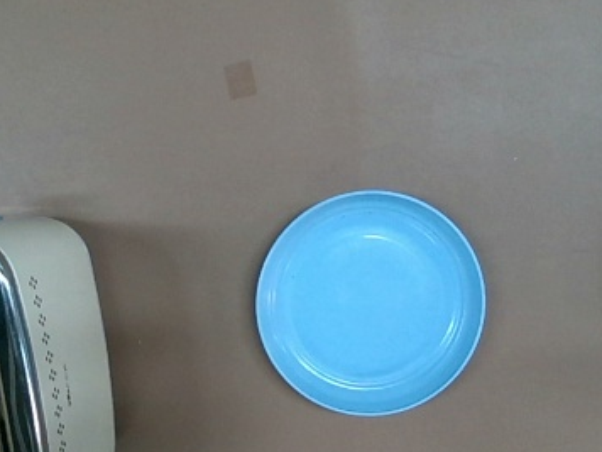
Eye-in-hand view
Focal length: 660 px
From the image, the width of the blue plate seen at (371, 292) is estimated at 20 cm.
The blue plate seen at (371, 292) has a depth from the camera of 59 cm.
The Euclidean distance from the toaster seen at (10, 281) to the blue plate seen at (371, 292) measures 31 cm.
